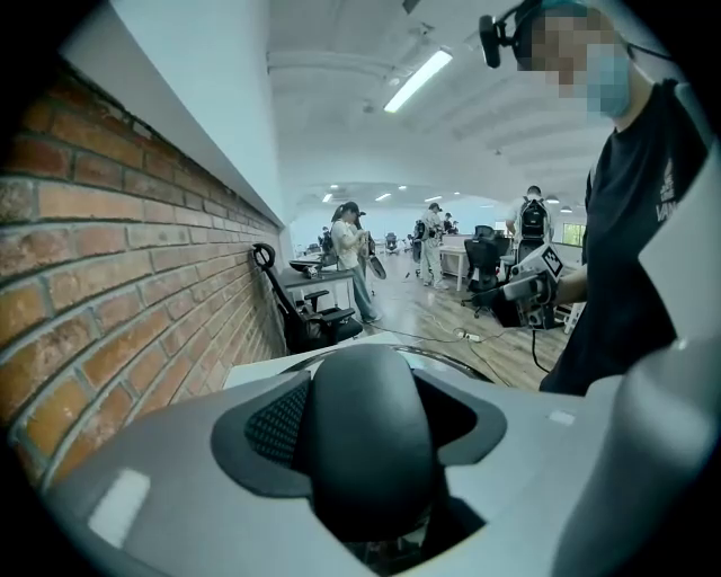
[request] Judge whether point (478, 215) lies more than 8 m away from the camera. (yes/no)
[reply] no
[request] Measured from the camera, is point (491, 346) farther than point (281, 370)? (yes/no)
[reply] yes
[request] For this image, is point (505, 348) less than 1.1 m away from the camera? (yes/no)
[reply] no
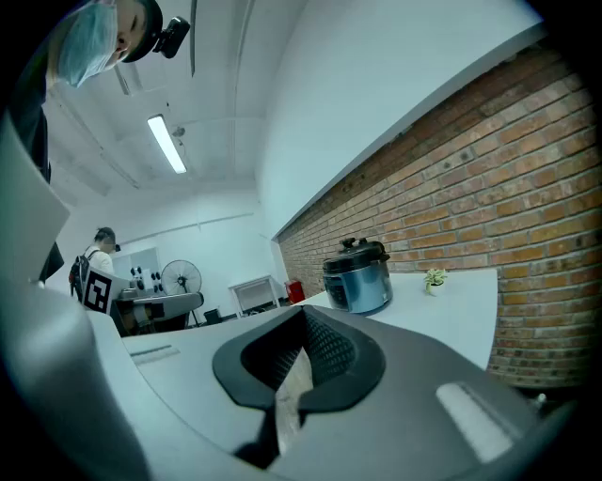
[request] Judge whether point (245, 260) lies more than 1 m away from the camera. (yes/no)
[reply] yes
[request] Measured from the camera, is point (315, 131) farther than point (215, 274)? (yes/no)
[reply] no
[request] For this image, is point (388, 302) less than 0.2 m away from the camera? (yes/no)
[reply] no
